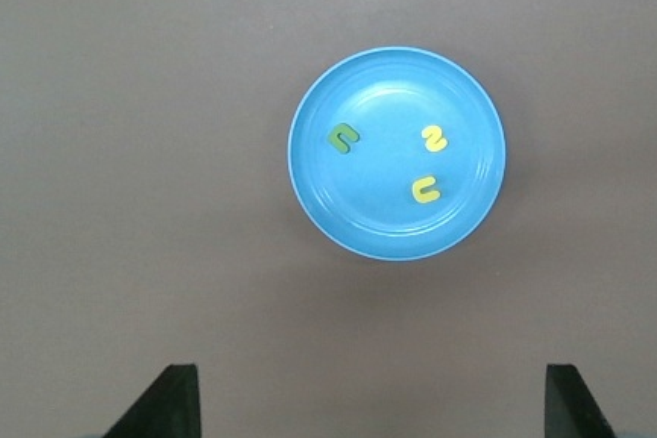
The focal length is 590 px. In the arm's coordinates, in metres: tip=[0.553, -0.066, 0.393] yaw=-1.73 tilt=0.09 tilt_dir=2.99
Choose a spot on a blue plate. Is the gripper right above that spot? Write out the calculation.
Blue plate: at (398, 134)
Going straight down, the gripper lands at: (399, 146)
Error right in the image ~ -0.001 m
Error up in the image ~ 0.012 m
Image right, in the arm's axes = (cos(yaw), sin(yaw)) = (cos(-1.73), sin(-1.73)) = (-0.159, -0.987)
Image up, in the arm's axes = (-sin(yaw), cos(yaw)) = (0.987, -0.159)
Move = error right * image right + error up * image up = -0.001 * (-0.159, -0.987) + 0.012 * (0.987, -0.159) = (0.012, -0.001) m
Goal = tip + move = (0.553, -0.066) + (0.012, -0.001) = (0.565, -0.067) m
Length of the move = sqrt(0.012**2 + (-0.001)**2) = 0.012 m
Lined up (within 0.02 m)? 0.012 < 0.02, so yes
